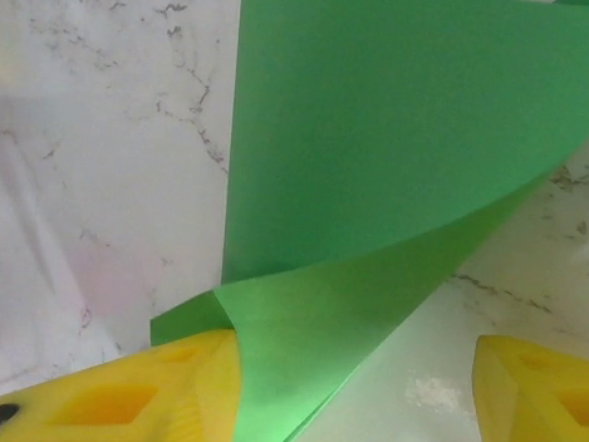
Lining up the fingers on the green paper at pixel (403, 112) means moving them 0.9 centimeters right and 4.0 centimeters up.
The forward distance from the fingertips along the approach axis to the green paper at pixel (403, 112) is 2.6 centimeters.
